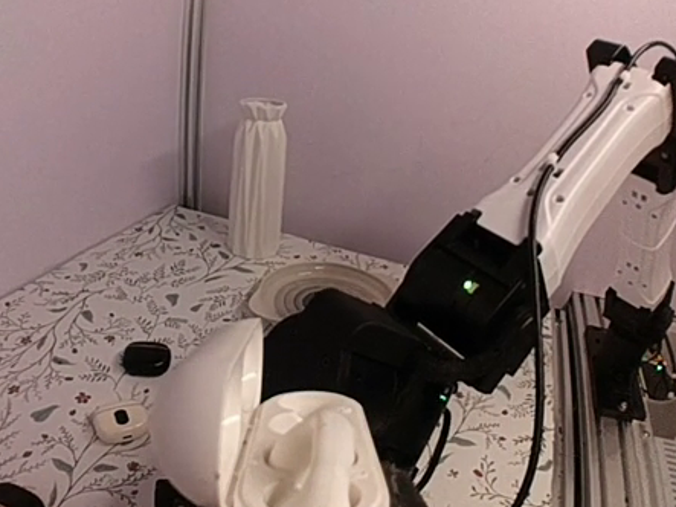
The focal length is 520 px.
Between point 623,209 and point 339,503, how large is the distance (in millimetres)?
483

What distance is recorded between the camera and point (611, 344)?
1.967 ft

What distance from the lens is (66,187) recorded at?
68.4cm

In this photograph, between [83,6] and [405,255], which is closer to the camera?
[83,6]

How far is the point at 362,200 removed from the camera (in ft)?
2.901

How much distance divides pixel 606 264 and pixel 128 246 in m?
0.784

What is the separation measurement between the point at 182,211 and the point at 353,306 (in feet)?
2.499

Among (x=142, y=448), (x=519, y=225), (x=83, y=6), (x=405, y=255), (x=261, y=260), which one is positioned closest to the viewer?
(x=519, y=225)

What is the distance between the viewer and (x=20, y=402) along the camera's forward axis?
1.484 feet

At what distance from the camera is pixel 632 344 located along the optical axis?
0.573 m

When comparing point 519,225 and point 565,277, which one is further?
point 565,277

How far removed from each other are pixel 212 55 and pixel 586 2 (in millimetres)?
637

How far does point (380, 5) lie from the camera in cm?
74.6

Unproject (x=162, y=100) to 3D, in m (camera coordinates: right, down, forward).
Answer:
(-0.307, -0.268, 0.849)

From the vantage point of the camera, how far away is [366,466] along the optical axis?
0.076 m

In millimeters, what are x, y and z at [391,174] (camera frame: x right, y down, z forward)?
(89, -129, 850)

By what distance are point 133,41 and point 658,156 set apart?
2.417 feet

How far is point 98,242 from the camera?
0.785m

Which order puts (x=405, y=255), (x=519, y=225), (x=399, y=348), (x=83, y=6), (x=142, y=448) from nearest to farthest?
1. (x=399, y=348)
2. (x=519, y=225)
3. (x=142, y=448)
4. (x=83, y=6)
5. (x=405, y=255)

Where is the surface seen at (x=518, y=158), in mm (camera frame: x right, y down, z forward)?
(281, -146, 768)

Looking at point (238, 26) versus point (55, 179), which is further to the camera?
point (238, 26)

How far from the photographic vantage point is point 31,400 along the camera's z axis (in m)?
0.459

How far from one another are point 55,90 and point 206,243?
34.5cm
